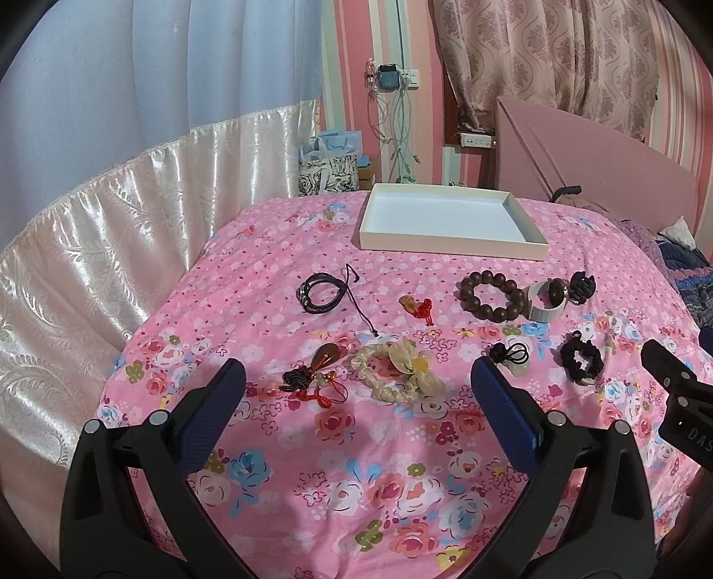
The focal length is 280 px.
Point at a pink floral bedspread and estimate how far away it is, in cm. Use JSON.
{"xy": [347, 489], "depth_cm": 18.0}
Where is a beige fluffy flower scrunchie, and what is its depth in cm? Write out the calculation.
Location: (412, 362)
Endpoints: (360, 380), (429, 364)
Span in the image = sqrt((429 - 360)^2 + (380 - 364)^2) = 71 px
Physical span ≈ 6.9 cm
Depth = focal length * physical span / span in the image = 280 * 6.9 / 71 = 27.2 cm
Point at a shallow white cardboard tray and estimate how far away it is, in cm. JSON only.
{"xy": [404, 216], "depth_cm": 54.5}
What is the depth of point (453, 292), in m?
0.362
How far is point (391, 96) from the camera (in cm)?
100.1
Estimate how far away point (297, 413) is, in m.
0.242
